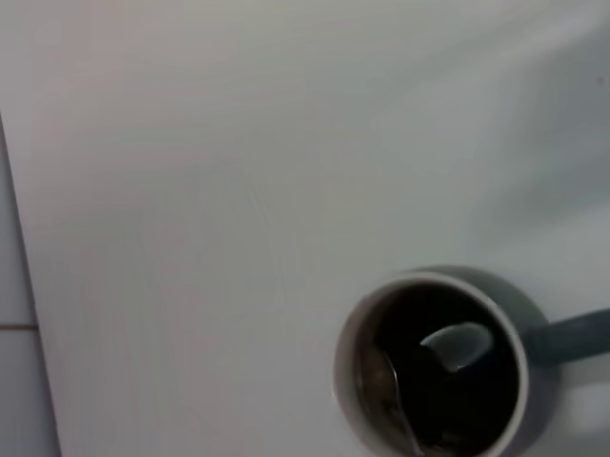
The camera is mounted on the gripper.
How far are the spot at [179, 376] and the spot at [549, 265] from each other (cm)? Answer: around 24.3cm
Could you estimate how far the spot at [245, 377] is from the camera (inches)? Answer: around 14.6in
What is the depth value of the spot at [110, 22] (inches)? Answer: around 18.5in
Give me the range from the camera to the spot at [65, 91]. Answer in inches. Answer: around 19.1in
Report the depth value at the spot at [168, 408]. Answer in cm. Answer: around 39.4cm
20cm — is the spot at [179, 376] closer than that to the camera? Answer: nope
